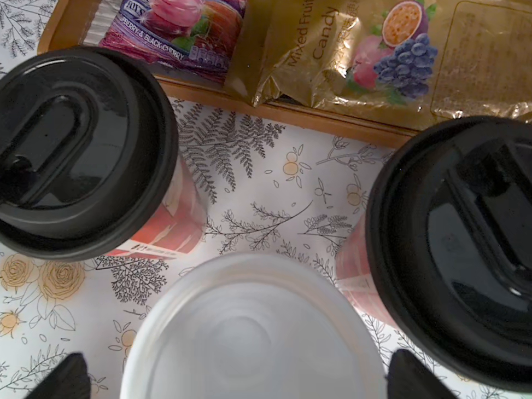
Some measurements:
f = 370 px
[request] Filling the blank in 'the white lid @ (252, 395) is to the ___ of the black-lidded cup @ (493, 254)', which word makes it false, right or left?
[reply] right
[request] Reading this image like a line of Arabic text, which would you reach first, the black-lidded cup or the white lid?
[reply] the black-lidded cup
